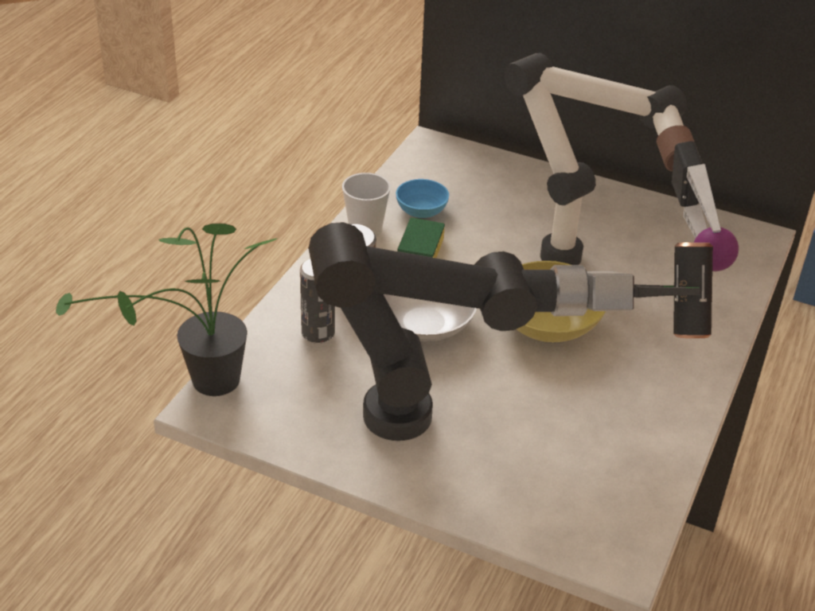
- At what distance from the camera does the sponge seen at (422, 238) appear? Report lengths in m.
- approx. 2.11 metres
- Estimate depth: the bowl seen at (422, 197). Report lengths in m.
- approx. 2.25 metres
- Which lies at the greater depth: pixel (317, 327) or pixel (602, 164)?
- pixel (602, 164)
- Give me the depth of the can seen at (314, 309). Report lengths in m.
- approx. 1.90 metres
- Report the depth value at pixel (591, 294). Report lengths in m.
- approx. 1.70 metres
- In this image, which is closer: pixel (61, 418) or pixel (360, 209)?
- pixel (360, 209)
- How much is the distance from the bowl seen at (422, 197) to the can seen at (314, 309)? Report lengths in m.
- approx. 0.44 metres
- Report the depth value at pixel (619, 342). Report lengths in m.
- approx. 1.97 metres
